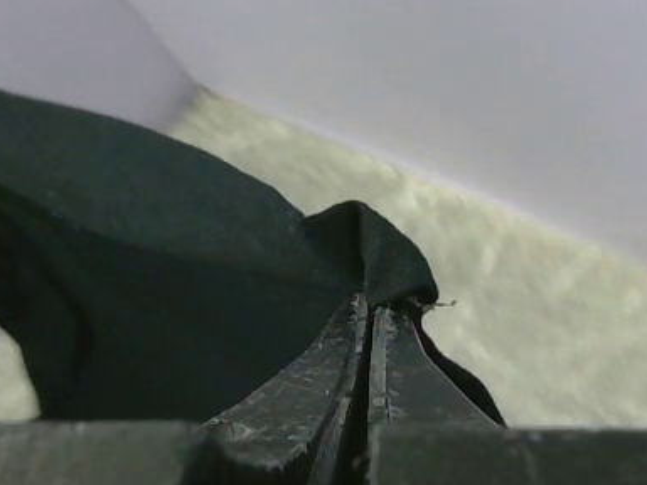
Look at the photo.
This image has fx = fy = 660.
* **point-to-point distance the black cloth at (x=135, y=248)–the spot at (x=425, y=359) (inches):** 4.9
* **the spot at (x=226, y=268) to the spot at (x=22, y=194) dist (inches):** 2.5
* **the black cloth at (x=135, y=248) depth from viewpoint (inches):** 8.0
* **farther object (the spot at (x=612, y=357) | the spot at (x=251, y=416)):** spot at (x=612, y=357)
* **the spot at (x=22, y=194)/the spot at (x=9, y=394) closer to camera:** spot at (x=22, y=194)
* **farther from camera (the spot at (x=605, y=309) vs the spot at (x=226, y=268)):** spot at (x=605, y=309)
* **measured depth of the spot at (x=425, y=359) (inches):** 4.0
